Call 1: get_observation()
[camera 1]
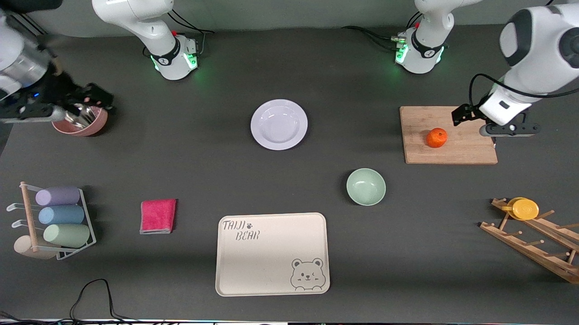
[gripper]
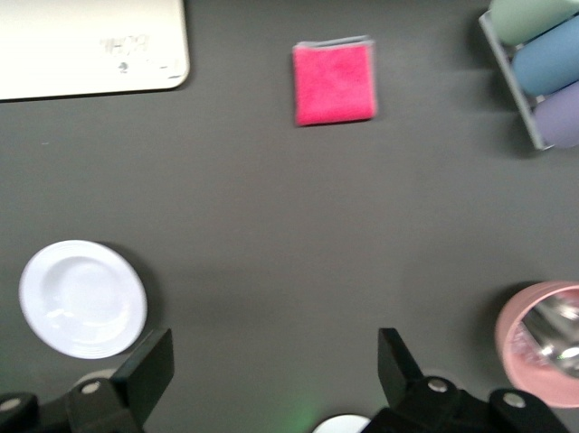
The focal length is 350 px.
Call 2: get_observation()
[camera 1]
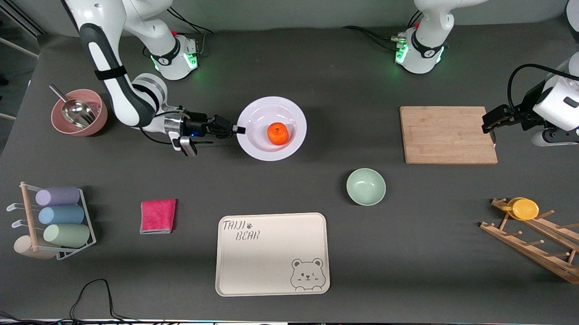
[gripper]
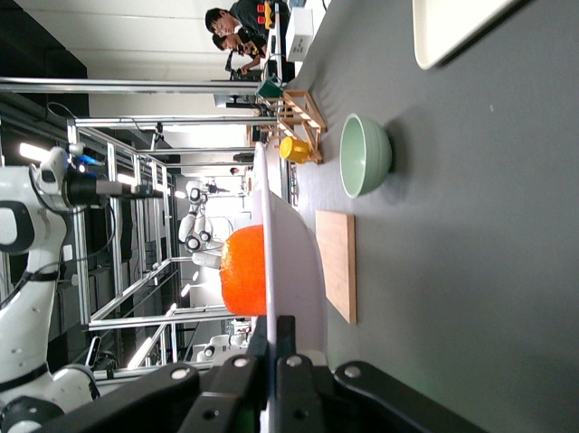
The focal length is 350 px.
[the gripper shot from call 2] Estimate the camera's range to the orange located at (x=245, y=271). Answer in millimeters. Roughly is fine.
I'd say 207mm.

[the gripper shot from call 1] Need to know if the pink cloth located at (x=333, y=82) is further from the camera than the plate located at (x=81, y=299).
no

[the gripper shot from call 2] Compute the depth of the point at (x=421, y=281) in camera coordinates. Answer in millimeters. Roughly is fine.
Its depth is about 469mm.

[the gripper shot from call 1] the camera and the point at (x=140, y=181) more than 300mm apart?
yes

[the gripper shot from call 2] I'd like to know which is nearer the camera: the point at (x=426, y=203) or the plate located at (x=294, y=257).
It looks like the plate located at (x=294, y=257) is nearer.

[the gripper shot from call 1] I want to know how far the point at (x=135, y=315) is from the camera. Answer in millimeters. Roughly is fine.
It's about 606mm away.

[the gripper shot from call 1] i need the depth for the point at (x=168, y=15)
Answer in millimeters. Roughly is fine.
Estimated at 534mm.

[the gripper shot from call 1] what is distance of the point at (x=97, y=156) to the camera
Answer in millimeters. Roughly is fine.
586mm, roughly.

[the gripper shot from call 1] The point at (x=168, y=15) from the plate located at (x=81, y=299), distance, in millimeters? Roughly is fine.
Best guess: 510mm.

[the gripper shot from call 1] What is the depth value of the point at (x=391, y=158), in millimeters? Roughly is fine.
Its depth is about 557mm.

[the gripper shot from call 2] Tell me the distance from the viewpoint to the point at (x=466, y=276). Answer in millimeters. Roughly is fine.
It's 372mm away.

